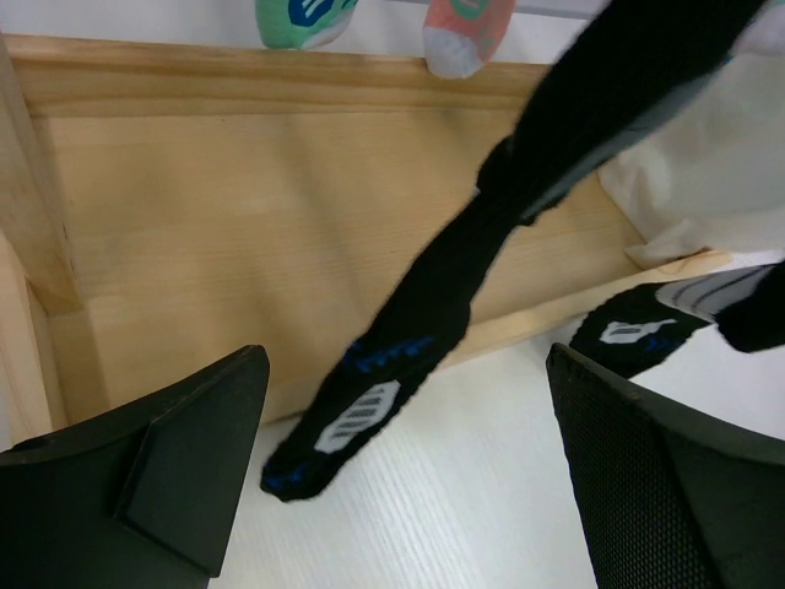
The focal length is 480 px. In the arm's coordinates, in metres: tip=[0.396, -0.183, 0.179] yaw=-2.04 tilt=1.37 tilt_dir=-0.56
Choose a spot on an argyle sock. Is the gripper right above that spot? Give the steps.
Argyle sock: at (604, 97)
Going straight down, the gripper lands at: (360, 391)
Offset right in the image ≈ 0.005 m
Offset up in the image ≈ 0.024 m
Image right, in the arm's axes = (cos(yaw), sin(yaw)) = (cos(-2.04), sin(-2.04)) = (-0.452, -0.892)
Image up, in the arm's axes = (-sin(yaw), cos(yaw)) = (0.892, -0.452)
Move = offset right · image right + offset up · image up = 0.005 · (-0.452, -0.892) + 0.024 · (0.892, -0.452) = (0.019, -0.015) m
Target = tip + move = (0.396, -0.183) + (0.019, -0.015) = (0.415, -0.198) m
Distance to move = √(0.019² + (-0.015)²) = 0.024 m
Lined up (within 0.02 m)? 0.024 ≥ 0.02, so no
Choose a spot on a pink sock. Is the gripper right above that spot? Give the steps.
Pink sock: at (464, 31)
Going straight down, the gripper lands at: (360, 391)
Offset right in the image ≈ 0.059 m
Offset up in the image ≈ 0.248 m
Image right, in the arm's axes = (cos(yaw), sin(yaw)) = (cos(-2.04), sin(-2.04)) = (-0.452, -0.892)
Image up, in the arm's axes = (-sin(yaw), cos(yaw)) = (0.892, -0.452)
Move = offset right · image right + offset up · image up = 0.059 · (-0.452, -0.892) + 0.248 · (0.892, -0.452) = (0.195, -0.165) m
Target = tip + move = (0.396, -0.183) + (0.195, -0.165) = (0.591, -0.348) m
Distance to move = √(0.195² + (-0.165)²) = 0.255 m
Lined up (within 0.02 m)? 0.255 ≥ 0.02, so no
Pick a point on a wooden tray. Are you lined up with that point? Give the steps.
Wooden tray: at (229, 196)
Going straight down, the gripper lands at: (360, 391)
Offset right in the image ≈ -0.063 m
Offset up in the image ≈ 0.154 m
Image right, in the arm's axes = (cos(yaw), sin(yaw)) = (cos(-2.04), sin(-2.04)) = (-0.452, -0.892)
Image up, in the arm's axes = (-sin(yaw), cos(yaw)) = (0.892, -0.452)
Move = offset right · image right + offset up · image up = -0.063 · (-0.452, -0.892) + 0.154 · (0.892, -0.452) = (0.166, -0.013) m
Target = tip + move = (0.396, -0.183) + (0.166, -0.013) = (0.562, -0.196) m
Distance to move = √(0.166² + (-0.013)²) = 0.167 m
Lined up (within 0.02 m)? 0.167 ≥ 0.02, so no
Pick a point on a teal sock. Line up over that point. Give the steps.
Teal sock: at (290, 23)
Going straight down, the gripper lands at: (360, 391)
Offset right in the image ≈ -0.048 m
Offset up in the image ≈ 0.243 m
Image right, in the arm's axes = (cos(yaw), sin(yaw)) = (cos(-2.04), sin(-2.04)) = (-0.452, -0.892)
Image up, in the arm's axes = (-sin(yaw), cos(yaw)) = (0.892, -0.452)
Move = offset right · image right + offset up · image up = -0.048 · (-0.452, -0.892) + 0.243 · (0.892, -0.452) = (0.238, -0.067) m
Target = tip + move = (0.396, -0.183) + (0.238, -0.067) = (0.634, -0.250) m
Distance to move = √(0.238² + (-0.067)²) = 0.247 m
Lined up to begin with (within 0.02 m)? 0.247 ≥ 0.02, so no
